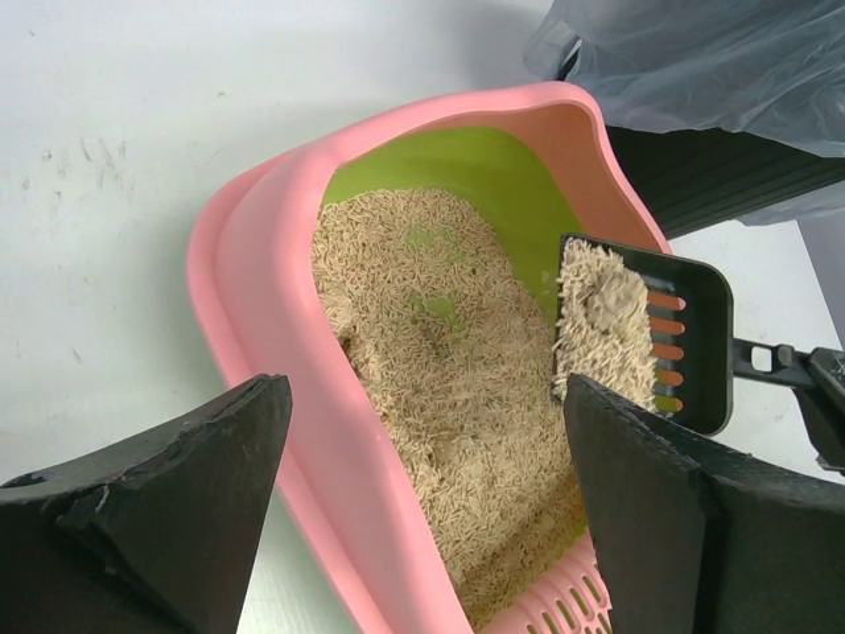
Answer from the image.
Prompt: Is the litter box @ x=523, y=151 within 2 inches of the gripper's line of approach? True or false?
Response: False.

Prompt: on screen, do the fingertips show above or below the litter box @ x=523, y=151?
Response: Below.

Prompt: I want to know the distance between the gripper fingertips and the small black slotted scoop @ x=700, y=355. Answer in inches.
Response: 8.6

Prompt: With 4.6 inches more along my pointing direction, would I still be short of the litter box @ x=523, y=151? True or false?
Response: True.

